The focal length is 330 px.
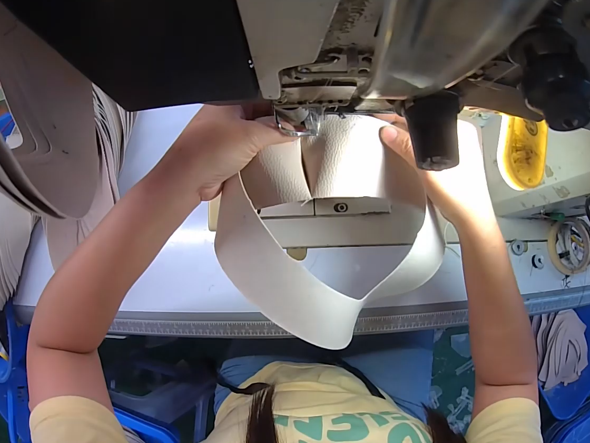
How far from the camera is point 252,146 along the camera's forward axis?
21.7 centimetres

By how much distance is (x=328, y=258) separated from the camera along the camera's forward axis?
42.0 cm

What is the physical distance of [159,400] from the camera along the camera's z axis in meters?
0.69

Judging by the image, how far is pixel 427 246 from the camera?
0.863 feet

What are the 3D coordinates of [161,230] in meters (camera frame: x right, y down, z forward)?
(-0.100, 0.005, 0.230)

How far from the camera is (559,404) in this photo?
799 mm

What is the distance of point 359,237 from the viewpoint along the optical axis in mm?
420

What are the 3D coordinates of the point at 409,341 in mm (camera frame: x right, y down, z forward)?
(207, 211, 524)

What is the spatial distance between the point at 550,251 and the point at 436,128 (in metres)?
0.45

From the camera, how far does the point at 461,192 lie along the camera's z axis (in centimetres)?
22.5

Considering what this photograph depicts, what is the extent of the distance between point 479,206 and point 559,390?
137.9 cm

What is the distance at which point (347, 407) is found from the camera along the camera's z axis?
12.97 inches

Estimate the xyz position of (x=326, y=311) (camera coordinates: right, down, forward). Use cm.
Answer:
(2.5, 7.0, 24.7)

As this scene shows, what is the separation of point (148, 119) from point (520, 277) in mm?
642

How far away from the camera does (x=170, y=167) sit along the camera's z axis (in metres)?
0.20
